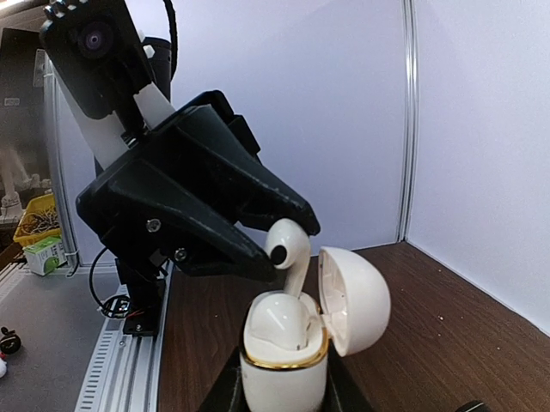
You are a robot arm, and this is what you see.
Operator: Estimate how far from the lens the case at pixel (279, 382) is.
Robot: Somewhere near 55 mm.
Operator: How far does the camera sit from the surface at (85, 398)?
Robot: Estimated at 296 mm.
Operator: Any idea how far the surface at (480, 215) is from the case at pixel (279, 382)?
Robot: It comes to 743 mm.
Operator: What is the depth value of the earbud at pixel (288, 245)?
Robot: Roughly 90 mm.
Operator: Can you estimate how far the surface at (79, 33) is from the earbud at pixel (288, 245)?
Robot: That's roughly 108 mm.
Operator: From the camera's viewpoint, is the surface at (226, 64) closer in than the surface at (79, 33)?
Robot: no
